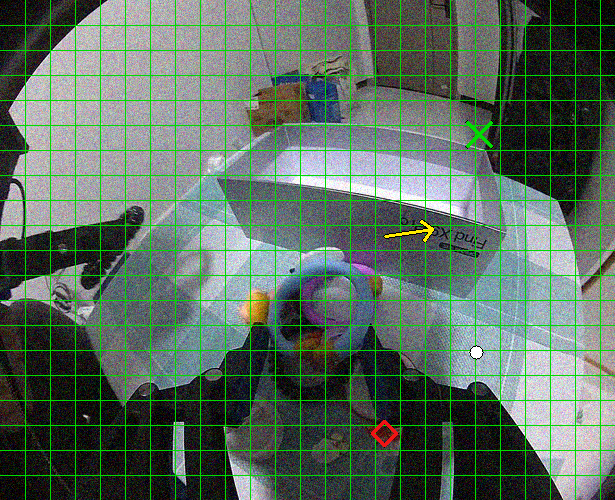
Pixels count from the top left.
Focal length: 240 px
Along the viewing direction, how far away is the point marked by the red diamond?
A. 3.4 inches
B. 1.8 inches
A.
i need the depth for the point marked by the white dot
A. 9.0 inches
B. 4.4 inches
B.
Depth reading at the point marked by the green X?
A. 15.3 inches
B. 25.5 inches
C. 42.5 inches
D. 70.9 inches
C.
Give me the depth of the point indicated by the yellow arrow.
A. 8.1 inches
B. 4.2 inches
B.
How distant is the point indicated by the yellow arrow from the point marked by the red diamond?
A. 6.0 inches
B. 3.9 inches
B.
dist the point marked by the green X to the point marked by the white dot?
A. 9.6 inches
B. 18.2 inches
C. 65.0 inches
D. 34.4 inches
C.
